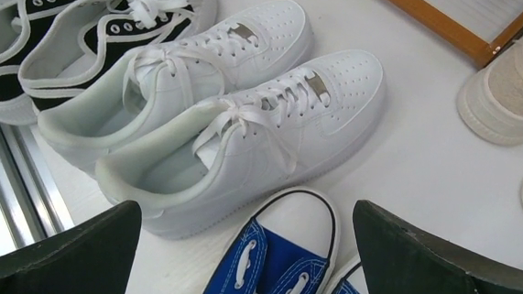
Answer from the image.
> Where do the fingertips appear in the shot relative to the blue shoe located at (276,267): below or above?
Above.
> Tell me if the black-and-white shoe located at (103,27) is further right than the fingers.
no
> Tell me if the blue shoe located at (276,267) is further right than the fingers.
yes
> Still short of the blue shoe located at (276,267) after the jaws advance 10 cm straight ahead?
no
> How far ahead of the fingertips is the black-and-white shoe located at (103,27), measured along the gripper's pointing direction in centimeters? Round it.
Roughly 24 cm.
